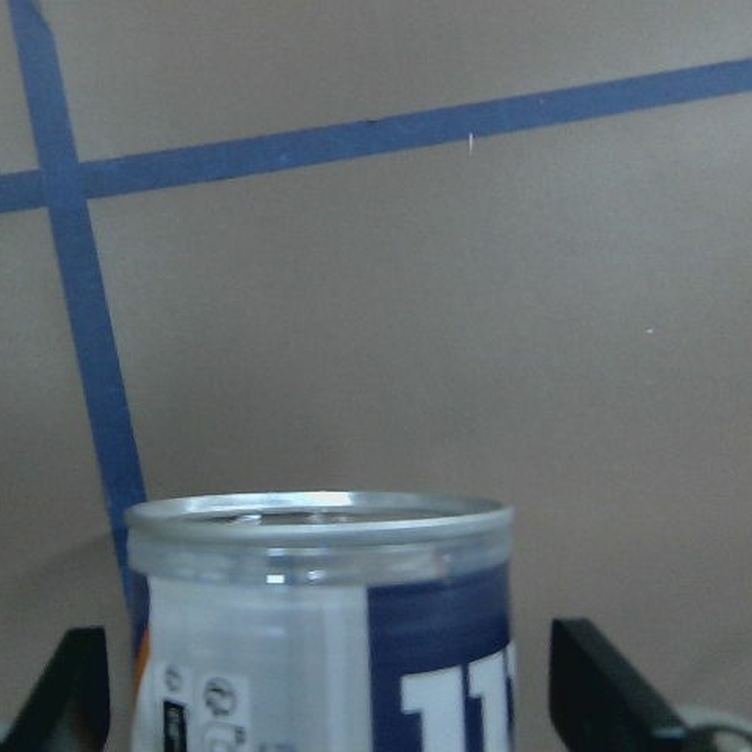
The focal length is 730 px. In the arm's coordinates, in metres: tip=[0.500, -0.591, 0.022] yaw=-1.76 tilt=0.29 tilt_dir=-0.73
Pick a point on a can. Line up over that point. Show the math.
Can: at (321, 629)
Spot straight below the gripper: (323, 640)
Error right in the picture ≈ -0.005 m
Error up in the picture ≈ 0.007 m
Picture right, in the arm's axes = (cos(yaw), sin(yaw)) = (cos(-1.76), sin(-1.76)) = (-0.188, -0.982)
Picture up, in the arm's axes = (-sin(yaw), cos(yaw)) = (0.982, -0.188)
Move = error right × picture right + error up × picture up = -0.005 × (-0.188, -0.982) + 0.007 × (0.982, -0.188) = (0.008, 0.004) m
Target = tip + move = (0.500, -0.591) + (0.008, 0.004) = (0.508, -0.587) m
Distance to move = √(0.008² + 0.004²) = 0.009 m
Lined up before moving (within 0.02 m)? 0.009 < 0.02, so yes
